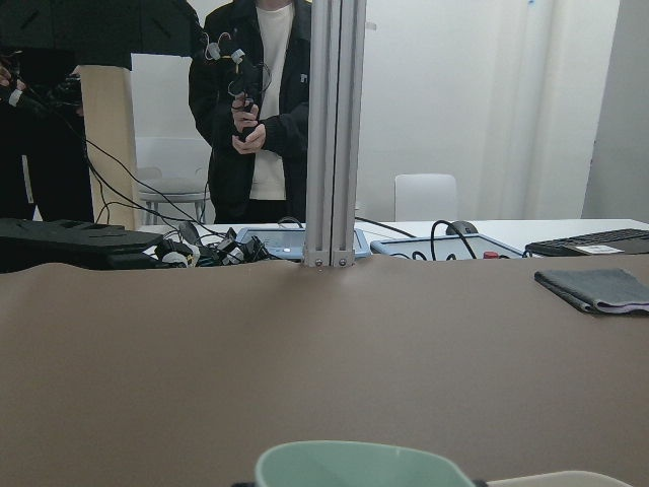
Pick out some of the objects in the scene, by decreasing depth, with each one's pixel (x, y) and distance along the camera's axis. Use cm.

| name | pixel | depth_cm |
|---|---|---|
| white chair | [418, 197] | 227.6 |
| folded gray cloth | [601, 290] | 55.5 |
| light green cup | [319, 463] | 20.2 |

